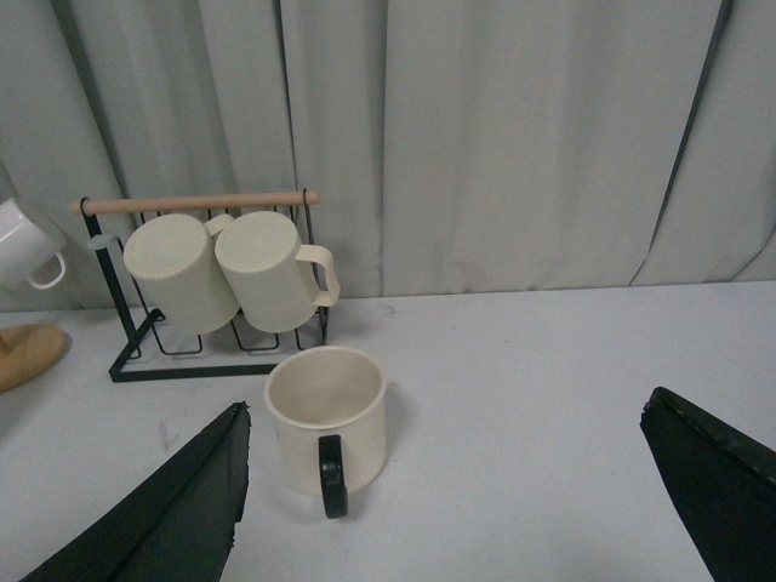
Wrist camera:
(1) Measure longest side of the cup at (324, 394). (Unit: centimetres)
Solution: 13.3cm
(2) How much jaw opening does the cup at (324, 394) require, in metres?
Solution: 0.083m
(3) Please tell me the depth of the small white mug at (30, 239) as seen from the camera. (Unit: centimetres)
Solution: 48.4cm
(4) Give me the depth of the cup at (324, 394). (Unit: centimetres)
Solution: 44.0cm
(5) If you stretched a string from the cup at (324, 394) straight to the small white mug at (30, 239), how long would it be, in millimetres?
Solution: 341mm
